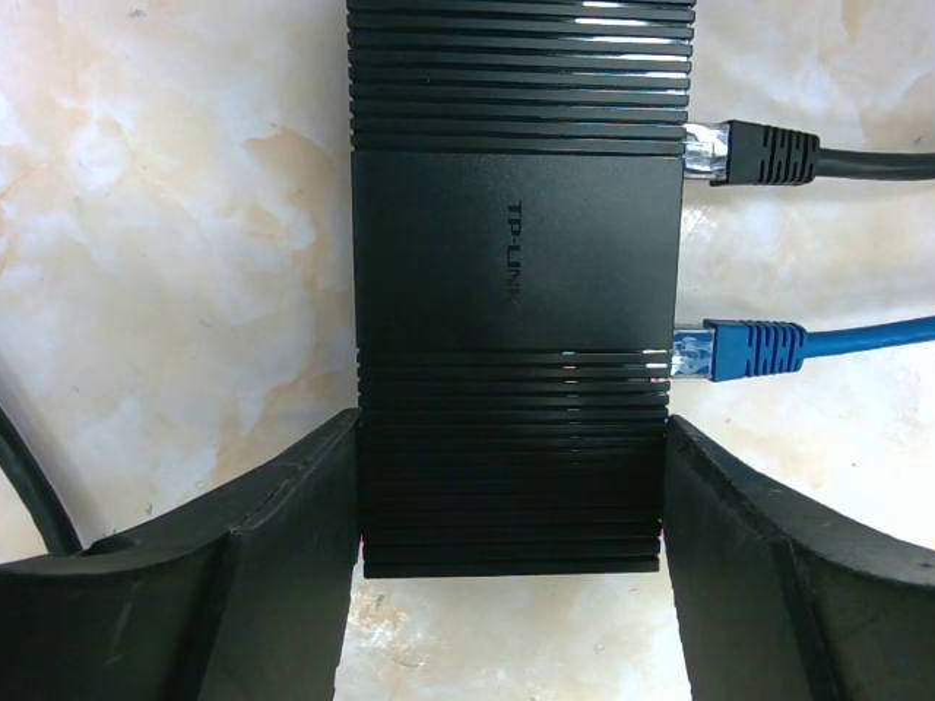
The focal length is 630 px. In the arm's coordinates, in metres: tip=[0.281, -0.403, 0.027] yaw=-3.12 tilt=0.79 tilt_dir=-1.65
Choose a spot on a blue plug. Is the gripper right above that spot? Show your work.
Blue plug: pixel (741, 351)
Spot straight below the gripper: (510, 432)
Offset right in the picture ≈ 0.053 m
Offset up in the picture ≈ 0.019 m
Picture right, in the arm's axes = (cos(yaw), sin(yaw)) = (cos(-3.12), sin(-3.12)) = (-1.000, -0.022)
Picture up, in the arm's axes = (-sin(yaw), cos(yaw)) = (0.022, -1.000)
Move = offset right × picture right + offset up × picture up = 0.053 × (-1.000, -0.022) + 0.019 × (0.022, -1.000) = (-0.053, -0.020) m
Target = tip + move = (0.281, -0.403) + (-0.053, -0.020) = (0.228, -0.423) m
Distance to move = √((-0.053)² + (-0.020)²) = 0.057 m
Lined up (within 0.02 m)? 0.057 ≥ 0.02, so no
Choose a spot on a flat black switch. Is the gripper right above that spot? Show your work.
Flat black switch: pixel (516, 279)
Spot straight below the gripper: (510, 432)
Offset right in the picture ≈ 0.000 m
Offset up in the picture ≈ 0.035 m
Picture right, in the arm's axes = (cos(yaw), sin(yaw)) = (cos(-3.12), sin(-3.12)) = (-1.000, -0.022)
Picture up, in the arm's axes = (-sin(yaw), cos(yaw)) = (0.022, -1.000)
Move = offset right × picture right + offset up × picture up = 0.000 × (-1.000, -0.022) + 0.035 × (0.022, -1.000) = (0.001, -0.035) m
Target = tip + move = (0.281, -0.403) + (0.001, -0.035) = (0.282, -0.438) m
Distance to move = √(0.001² + (-0.035)²) = 0.035 m
Lined up (within 0.02 m)? 0.035 ≥ 0.02, so no
